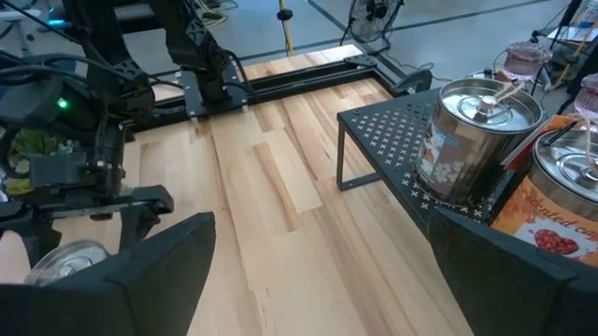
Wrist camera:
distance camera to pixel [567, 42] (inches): 88
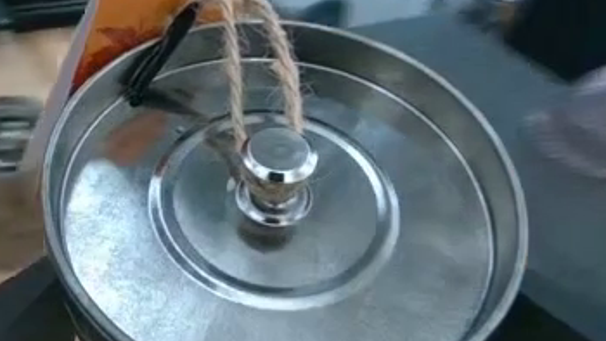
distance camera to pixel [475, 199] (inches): 4
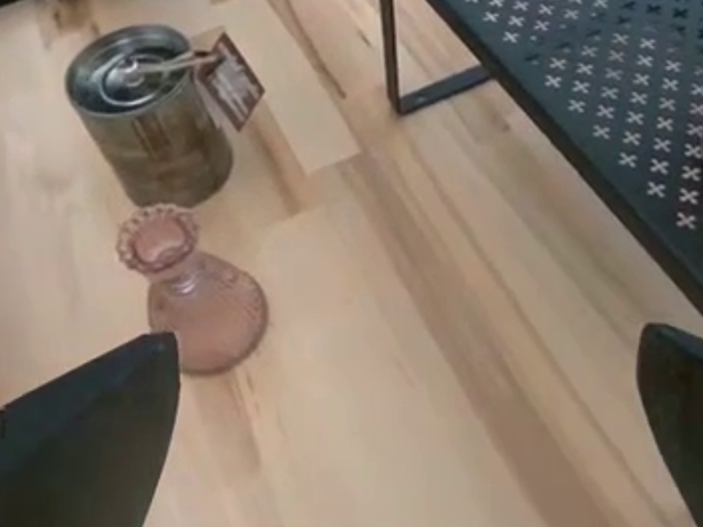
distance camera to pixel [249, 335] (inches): 15
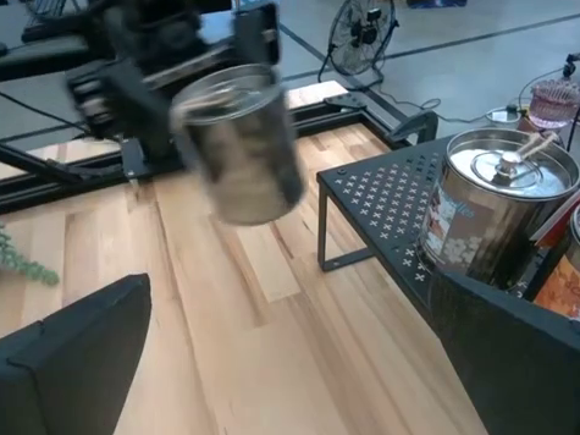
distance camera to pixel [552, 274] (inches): 9
